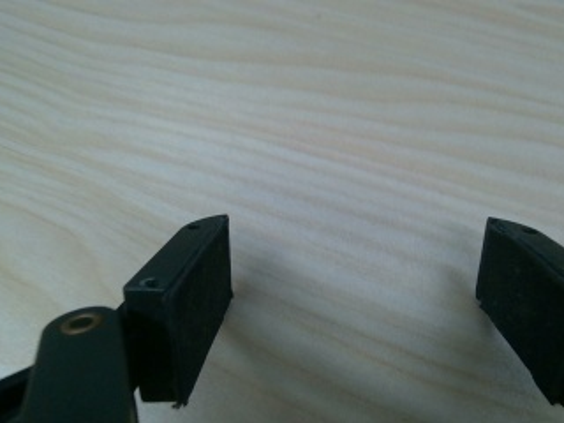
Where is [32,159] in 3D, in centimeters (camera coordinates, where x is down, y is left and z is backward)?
(-1.7, 8.3, -13.6)

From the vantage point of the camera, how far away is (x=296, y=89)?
0.144 metres

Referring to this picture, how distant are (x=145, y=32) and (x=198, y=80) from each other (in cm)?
3.8

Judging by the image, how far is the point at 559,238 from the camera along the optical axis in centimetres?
10.8

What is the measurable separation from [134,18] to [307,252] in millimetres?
131

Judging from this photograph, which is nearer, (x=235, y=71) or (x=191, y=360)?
(x=191, y=360)

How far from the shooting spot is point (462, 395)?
0.298ft

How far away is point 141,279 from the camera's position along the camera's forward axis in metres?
0.065

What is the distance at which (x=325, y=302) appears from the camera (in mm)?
105

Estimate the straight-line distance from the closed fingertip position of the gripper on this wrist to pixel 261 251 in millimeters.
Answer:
25

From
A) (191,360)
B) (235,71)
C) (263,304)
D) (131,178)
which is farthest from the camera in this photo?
(235,71)

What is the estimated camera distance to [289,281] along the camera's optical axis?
0.109m

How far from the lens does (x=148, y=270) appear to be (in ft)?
0.221

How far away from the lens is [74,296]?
0.366 feet

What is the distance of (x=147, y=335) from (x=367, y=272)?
64 mm

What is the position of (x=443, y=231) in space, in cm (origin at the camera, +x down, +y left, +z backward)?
(0.6, -4.9, -11.2)

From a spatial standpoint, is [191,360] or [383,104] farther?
[383,104]

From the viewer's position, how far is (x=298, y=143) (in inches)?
5.17

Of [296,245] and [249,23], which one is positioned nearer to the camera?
[296,245]

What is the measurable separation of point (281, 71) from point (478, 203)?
8.7 cm

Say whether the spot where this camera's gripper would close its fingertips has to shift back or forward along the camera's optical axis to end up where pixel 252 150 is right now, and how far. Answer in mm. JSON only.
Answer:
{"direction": "forward", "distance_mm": 20}

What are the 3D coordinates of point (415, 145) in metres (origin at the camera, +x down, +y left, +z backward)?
(-0.023, -0.046, -0.128)

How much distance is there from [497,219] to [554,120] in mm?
75

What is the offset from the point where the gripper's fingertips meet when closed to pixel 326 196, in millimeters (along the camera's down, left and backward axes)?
(-11, 5, -9)

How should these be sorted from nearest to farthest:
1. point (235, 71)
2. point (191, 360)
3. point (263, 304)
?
point (191, 360) < point (263, 304) < point (235, 71)

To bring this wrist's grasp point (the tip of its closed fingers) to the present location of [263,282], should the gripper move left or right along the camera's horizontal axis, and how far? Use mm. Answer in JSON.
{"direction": "left", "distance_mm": 24}

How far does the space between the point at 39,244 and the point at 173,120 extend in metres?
0.057
